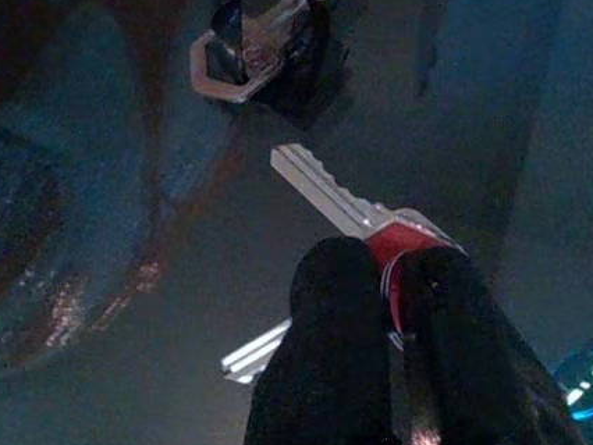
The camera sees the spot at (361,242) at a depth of 9.2 cm.
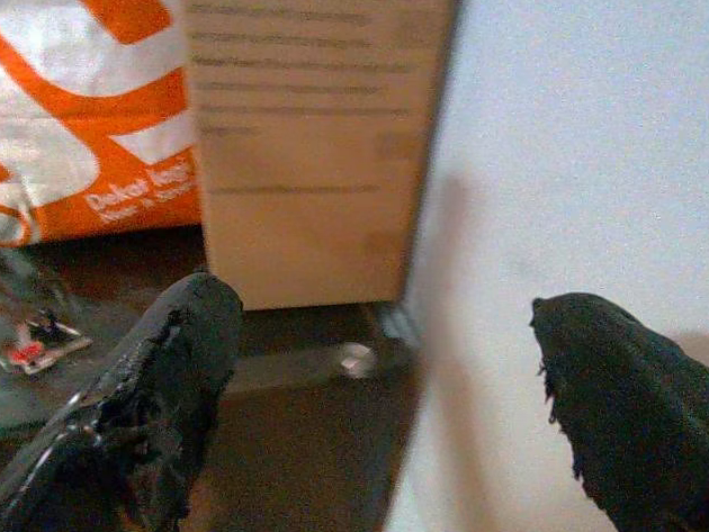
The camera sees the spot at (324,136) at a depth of 34.5 cm.
